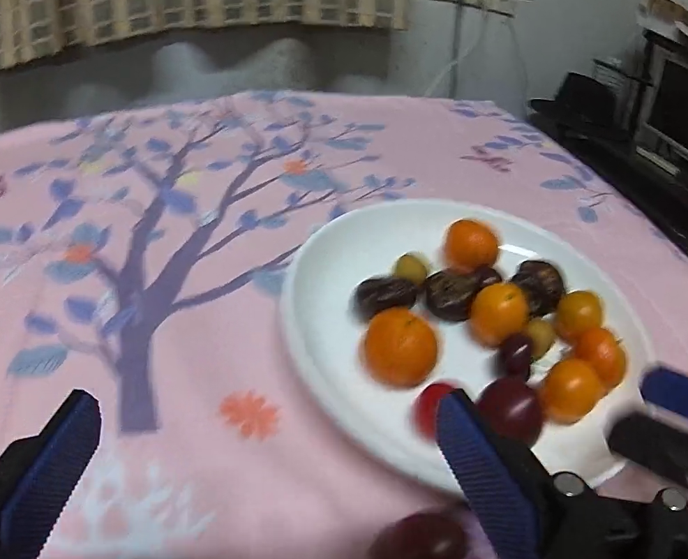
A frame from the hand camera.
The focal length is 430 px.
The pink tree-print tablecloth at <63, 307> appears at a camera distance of 250 mm.
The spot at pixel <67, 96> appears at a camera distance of 810 mm.
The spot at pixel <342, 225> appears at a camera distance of 313 mm.
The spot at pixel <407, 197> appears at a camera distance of 415 mm.
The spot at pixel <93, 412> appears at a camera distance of 94 mm.
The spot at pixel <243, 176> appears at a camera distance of 408 mm.
